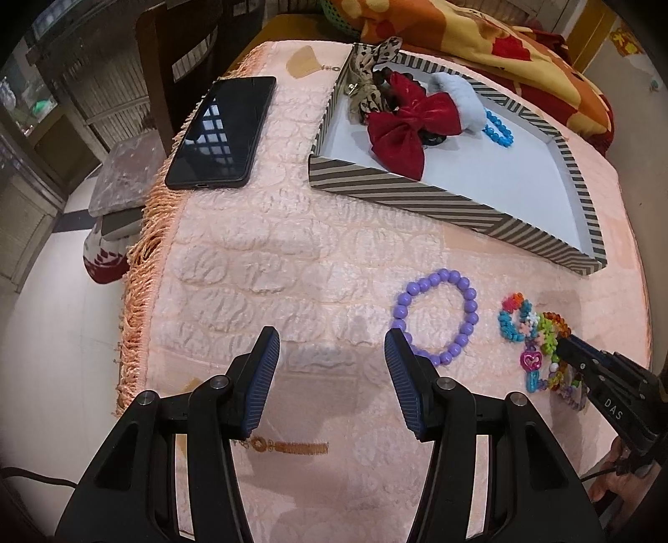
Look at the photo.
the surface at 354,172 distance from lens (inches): 6.2
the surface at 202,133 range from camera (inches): 7.4
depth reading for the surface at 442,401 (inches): 2.7
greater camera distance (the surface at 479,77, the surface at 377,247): surface at 479,77
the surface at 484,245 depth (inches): 7.3
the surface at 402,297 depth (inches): 6.4
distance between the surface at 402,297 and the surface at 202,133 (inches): 8.6
